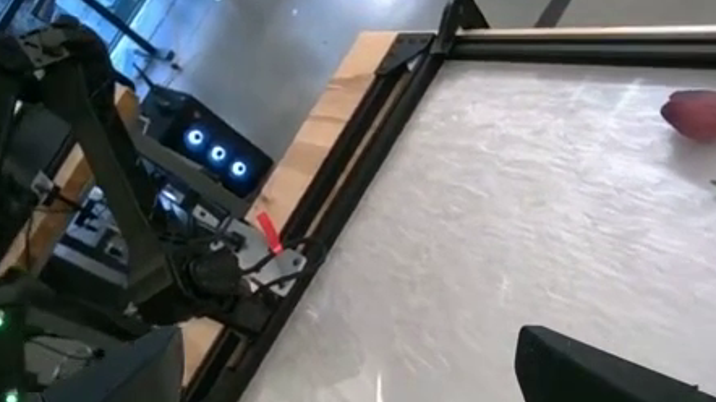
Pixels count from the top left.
I need to point straight at the red tulip @ [698, 112]. How much left/right, how much up/down in mm? No need to be exact. Answer in JSON. Positive means right and down.
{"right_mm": 260, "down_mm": -27}

what's the forward distance to the red tulip @ [698, 112] from the fingertips along the gripper's axis
[mm] No need to be exact. Answer in JSON.
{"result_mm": 285}

